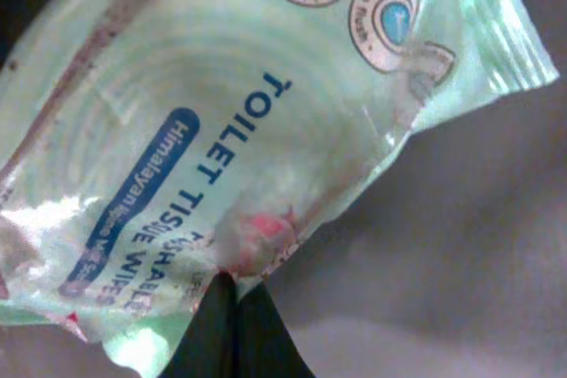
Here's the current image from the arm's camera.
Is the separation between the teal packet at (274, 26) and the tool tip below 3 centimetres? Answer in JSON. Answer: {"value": false}
